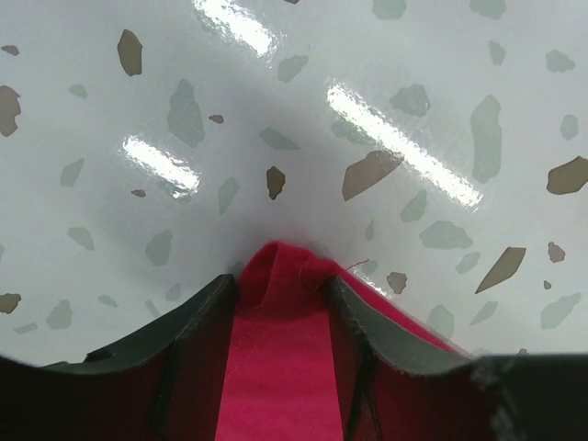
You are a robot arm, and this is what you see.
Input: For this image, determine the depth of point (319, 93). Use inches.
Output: 5.0
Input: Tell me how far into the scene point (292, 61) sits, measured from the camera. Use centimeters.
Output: 12.2
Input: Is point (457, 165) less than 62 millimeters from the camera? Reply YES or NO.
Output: NO.
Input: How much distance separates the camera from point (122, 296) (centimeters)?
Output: 15.2
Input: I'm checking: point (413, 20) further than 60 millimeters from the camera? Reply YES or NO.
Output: YES.
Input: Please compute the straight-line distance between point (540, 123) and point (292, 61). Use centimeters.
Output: 9.4
